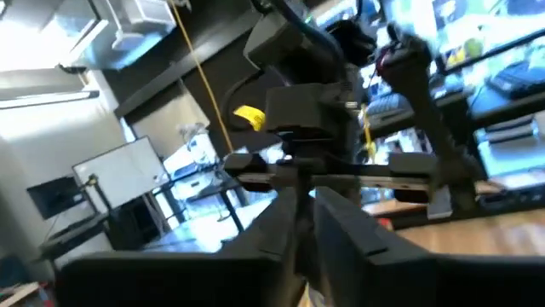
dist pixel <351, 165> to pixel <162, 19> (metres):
3.88
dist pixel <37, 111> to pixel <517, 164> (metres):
5.40
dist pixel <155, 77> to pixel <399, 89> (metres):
4.21
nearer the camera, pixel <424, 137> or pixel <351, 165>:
pixel <351, 165>
